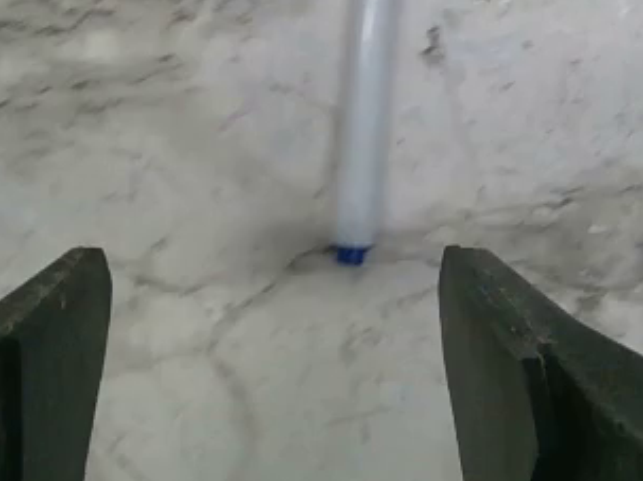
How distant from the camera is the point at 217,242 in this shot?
0.224m

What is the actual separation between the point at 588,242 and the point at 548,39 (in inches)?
1.95

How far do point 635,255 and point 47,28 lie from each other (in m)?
0.150

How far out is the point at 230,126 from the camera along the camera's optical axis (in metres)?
0.218

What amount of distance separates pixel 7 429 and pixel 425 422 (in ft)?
0.482

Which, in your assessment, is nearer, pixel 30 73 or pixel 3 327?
pixel 3 327

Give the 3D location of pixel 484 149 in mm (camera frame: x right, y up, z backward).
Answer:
(39, 22, -218)

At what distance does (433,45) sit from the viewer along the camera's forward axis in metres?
0.213

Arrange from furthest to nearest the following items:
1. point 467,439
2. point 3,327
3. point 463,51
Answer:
1. point 463,51
2. point 467,439
3. point 3,327

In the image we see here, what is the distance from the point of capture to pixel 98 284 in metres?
0.142

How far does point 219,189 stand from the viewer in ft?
0.725

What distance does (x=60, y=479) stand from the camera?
0.121 metres

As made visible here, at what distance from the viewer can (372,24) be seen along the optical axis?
0.694ft

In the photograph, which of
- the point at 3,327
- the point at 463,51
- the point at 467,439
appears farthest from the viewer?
the point at 463,51

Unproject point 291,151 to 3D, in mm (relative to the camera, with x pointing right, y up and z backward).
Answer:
(-7, 22, -219)

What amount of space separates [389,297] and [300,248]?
0.025 metres

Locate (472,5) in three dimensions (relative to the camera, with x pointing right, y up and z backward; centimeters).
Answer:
(3.5, 5.5, -21.1)

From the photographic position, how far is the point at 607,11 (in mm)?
210

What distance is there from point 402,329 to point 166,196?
0.215 ft

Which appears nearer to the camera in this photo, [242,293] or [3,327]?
[3,327]

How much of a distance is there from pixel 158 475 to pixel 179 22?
11.2 cm

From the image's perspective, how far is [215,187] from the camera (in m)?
0.221
